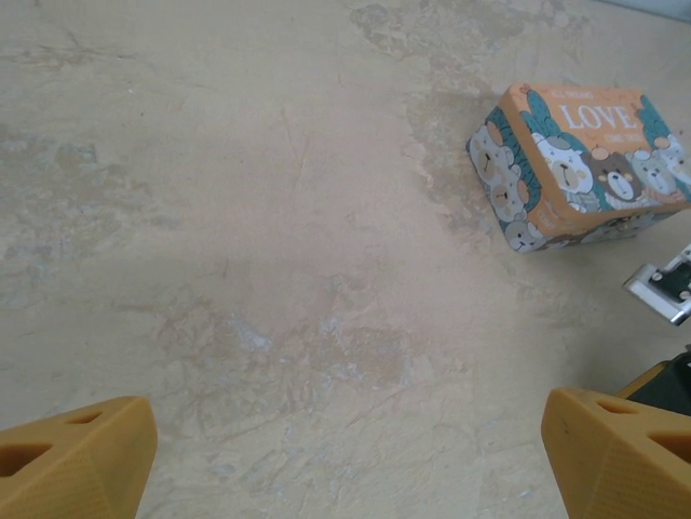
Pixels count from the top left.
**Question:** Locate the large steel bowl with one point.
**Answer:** I don't see any large steel bowl in this image.

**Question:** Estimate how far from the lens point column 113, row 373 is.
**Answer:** Around 243 millimetres.

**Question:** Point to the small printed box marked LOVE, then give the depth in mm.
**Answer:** column 583, row 162, 334 millimetres

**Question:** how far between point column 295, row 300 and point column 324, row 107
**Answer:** Around 187 millimetres.

